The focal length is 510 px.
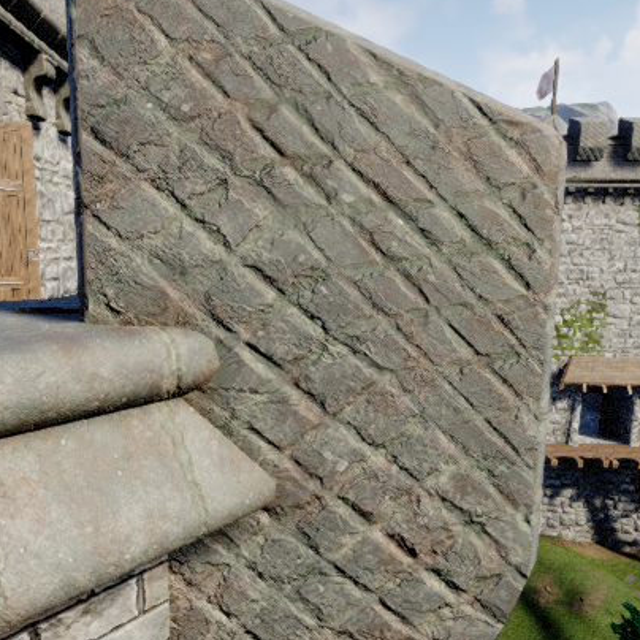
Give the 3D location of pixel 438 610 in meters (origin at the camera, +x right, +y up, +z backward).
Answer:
(0.32, -0.80, -1.44)

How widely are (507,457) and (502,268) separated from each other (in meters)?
0.50

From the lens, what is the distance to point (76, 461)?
1.05m

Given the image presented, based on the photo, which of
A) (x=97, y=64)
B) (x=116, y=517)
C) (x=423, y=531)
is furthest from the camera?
(x=423, y=531)

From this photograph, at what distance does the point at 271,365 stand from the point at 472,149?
0.73 metres

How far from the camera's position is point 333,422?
134 cm

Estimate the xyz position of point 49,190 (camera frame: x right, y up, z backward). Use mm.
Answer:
(-4326, 2067, -7702)

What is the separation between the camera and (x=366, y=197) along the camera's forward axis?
127 cm

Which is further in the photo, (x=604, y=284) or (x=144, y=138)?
(x=604, y=284)

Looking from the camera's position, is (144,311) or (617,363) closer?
(144,311)

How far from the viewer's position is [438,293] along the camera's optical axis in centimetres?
131

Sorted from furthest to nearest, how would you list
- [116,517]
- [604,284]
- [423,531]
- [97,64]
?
[604,284], [423,531], [97,64], [116,517]

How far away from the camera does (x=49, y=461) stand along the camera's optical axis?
101 centimetres

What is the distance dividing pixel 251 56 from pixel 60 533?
3.71 feet

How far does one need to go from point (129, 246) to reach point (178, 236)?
0.42 feet

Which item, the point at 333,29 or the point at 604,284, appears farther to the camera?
the point at 604,284

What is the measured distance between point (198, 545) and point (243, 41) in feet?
4.26

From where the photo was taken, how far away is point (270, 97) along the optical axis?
1214 mm

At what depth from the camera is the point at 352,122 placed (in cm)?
124

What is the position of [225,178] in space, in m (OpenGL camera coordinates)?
(-0.24, 0.35, -1.23)

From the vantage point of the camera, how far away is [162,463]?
1.17m

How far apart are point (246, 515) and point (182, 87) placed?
1087mm

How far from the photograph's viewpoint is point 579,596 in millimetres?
25069
